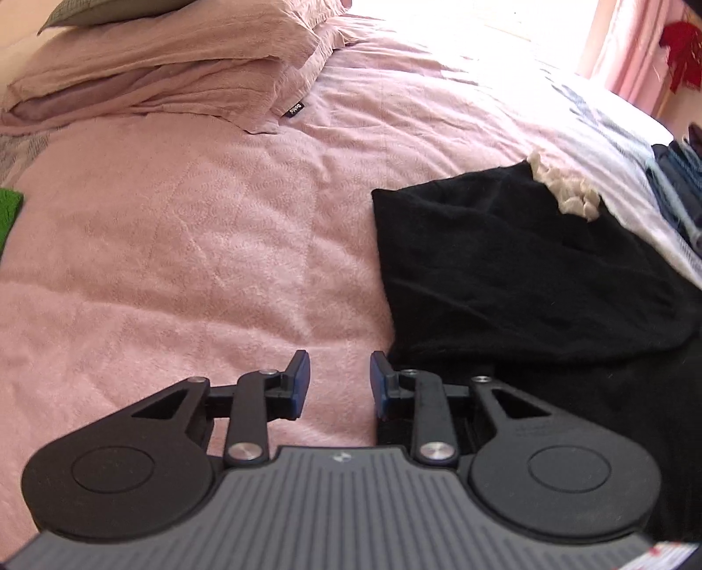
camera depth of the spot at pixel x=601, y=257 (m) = 0.288
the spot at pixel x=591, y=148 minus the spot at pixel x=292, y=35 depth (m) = 0.115
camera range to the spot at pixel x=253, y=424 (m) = 0.071
